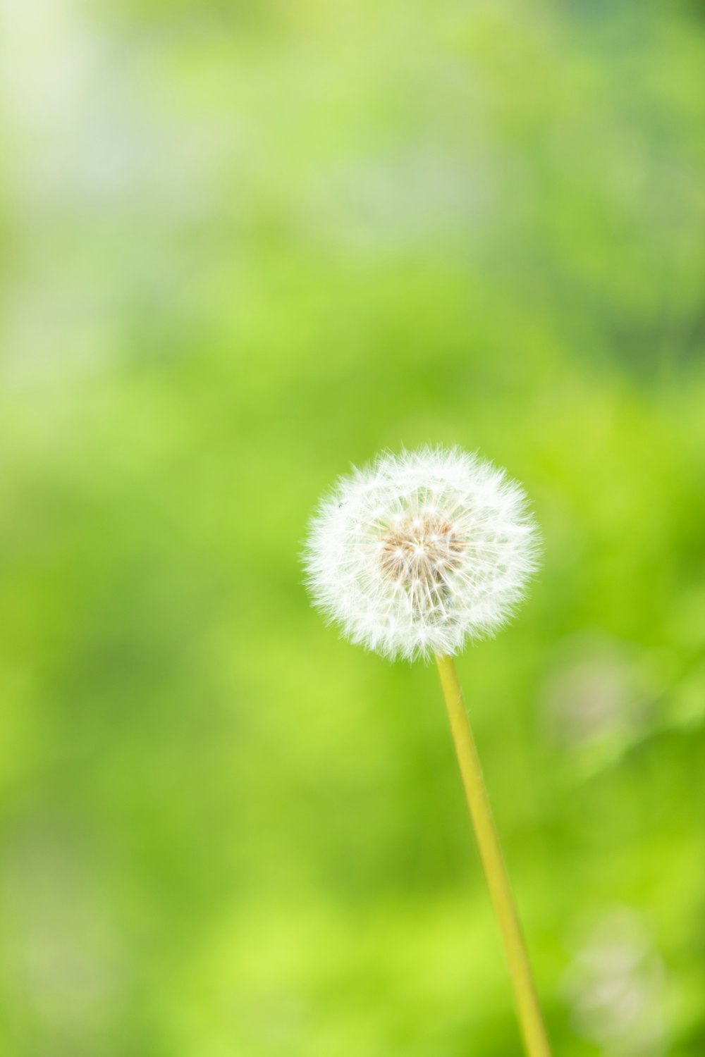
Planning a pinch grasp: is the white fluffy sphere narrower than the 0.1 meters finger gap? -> yep
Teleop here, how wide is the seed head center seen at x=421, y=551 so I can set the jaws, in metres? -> 0.016 meters
